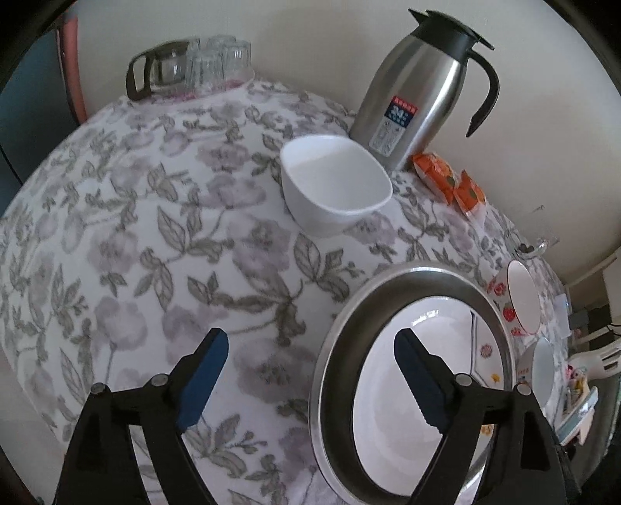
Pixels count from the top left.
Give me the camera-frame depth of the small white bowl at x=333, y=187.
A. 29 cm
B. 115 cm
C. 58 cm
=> A
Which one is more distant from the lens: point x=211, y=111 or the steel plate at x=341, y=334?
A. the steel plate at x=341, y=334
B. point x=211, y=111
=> B
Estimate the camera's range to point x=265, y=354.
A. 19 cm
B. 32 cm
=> A
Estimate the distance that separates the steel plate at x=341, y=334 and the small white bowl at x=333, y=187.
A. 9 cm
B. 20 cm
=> B
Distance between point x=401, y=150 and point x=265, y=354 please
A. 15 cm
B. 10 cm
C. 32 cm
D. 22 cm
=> C
